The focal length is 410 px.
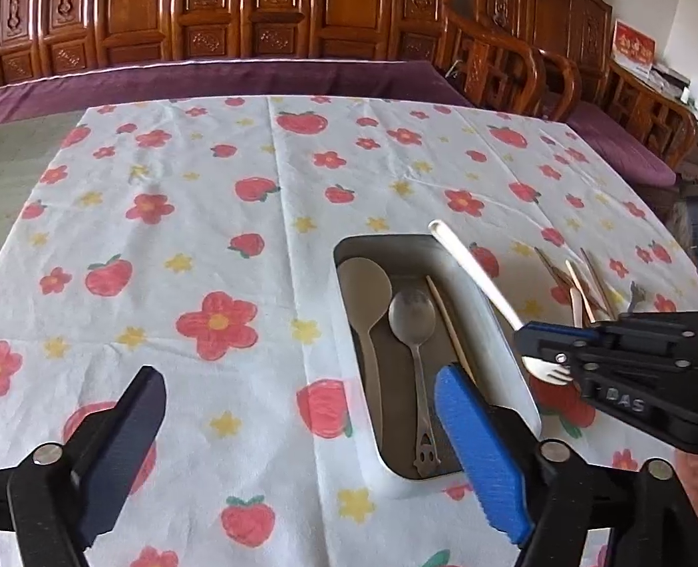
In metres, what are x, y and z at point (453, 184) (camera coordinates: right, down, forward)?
(0.145, -0.133, 0.536)

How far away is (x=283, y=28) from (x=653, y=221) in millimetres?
1148

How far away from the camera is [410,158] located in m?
0.565

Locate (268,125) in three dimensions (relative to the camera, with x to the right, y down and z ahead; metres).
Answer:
(-0.118, -0.239, 0.577)

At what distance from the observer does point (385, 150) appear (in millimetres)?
569

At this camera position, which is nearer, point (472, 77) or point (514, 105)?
point (514, 105)

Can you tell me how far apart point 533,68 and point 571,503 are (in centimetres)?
98.4

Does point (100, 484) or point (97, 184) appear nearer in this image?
point (100, 484)

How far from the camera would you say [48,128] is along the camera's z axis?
51.9 cm

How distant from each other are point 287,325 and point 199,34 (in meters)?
1.155

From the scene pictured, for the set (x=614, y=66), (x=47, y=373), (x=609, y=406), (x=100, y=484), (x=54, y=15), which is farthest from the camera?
(x=614, y=66)

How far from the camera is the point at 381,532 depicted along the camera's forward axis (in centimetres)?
24.0

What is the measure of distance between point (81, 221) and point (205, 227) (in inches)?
6.01

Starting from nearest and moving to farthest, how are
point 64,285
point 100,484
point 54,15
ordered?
point 100,484 < point 64,285 < point 54,15

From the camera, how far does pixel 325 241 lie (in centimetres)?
42.0

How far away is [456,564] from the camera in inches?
8.97

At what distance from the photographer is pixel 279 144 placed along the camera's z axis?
542 millimetres

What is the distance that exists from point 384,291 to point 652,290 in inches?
16.10

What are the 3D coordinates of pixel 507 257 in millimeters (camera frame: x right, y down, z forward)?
(185, -28, 451)

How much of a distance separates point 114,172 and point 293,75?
728 mm

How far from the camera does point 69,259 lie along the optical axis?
0.348m

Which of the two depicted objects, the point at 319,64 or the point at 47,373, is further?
the point at 319,64

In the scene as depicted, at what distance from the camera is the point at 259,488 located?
248 millimetres
